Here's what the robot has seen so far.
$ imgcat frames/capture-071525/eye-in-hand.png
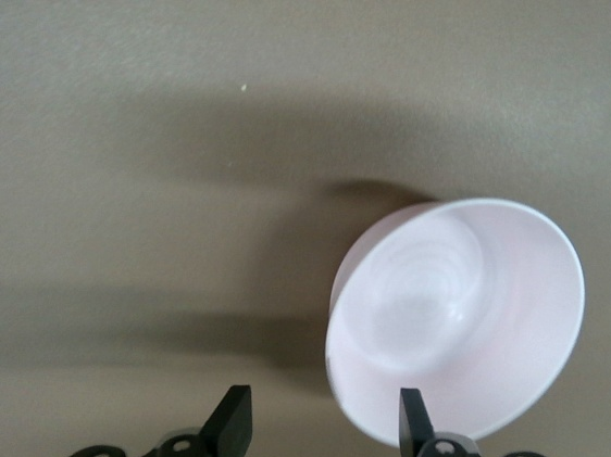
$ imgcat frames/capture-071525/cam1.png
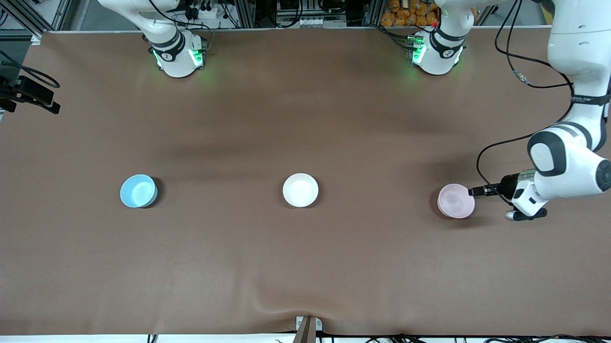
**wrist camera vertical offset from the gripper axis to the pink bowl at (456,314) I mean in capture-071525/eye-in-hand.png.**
3.2 centimeters up

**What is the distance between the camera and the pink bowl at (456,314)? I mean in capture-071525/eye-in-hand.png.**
Roughly 21.6 centimeters

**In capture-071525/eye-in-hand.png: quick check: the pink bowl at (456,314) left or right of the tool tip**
Right

